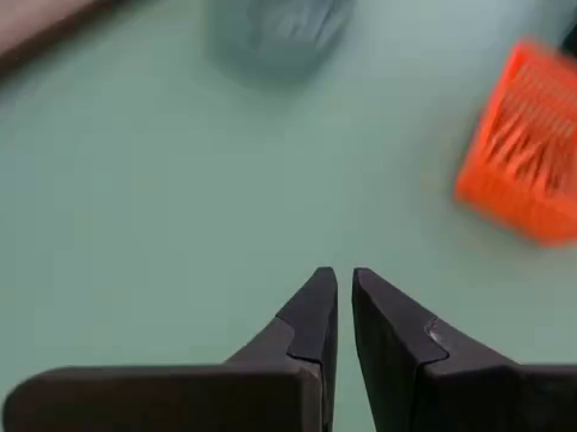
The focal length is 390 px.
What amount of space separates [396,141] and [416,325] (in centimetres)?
29.3

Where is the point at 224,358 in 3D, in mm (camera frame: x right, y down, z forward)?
(-40, 90, 247)

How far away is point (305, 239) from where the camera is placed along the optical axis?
0.291m

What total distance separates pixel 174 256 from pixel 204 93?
0.462ft

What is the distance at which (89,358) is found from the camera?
0.765 ft

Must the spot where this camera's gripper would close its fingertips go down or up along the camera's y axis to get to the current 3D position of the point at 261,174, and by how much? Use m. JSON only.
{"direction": "up", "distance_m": 0.053}

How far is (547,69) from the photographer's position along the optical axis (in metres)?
0.327

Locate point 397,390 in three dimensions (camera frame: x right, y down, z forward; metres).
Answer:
(0.019, 0.030, 0.066)

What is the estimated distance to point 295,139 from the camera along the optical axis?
1.065 feet

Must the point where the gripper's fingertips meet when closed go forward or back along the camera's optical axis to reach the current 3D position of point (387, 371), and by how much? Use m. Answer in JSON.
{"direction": "back", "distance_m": 0.037}

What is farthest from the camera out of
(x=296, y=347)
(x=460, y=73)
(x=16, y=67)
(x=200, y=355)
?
(x=460, y=73)

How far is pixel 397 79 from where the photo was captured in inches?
14.63

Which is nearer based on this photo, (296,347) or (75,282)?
(296,347)

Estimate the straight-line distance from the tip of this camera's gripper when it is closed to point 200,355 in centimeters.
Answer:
16.7

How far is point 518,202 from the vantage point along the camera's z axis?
28.6 centimetres

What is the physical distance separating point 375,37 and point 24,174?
1.095 ft

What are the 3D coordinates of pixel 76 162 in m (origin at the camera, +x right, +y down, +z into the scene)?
(-0.158, -0.040, 0.298)

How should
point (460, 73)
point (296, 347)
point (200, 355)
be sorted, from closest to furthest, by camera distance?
point (296, 347)
point (200, 355)
point (460, 73)

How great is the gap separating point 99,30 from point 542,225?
40.1 cm

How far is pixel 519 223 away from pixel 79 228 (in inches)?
13.29

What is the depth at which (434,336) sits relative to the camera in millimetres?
65

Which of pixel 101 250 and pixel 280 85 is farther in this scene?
pixel 280 85

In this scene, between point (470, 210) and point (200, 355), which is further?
point (470, 210)

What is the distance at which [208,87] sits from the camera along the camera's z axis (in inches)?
13.01

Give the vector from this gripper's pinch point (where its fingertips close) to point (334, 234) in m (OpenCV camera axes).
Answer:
(0.020, -0.006, 0.186)

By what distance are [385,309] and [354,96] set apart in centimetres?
30.7

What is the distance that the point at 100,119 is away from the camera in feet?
1.022
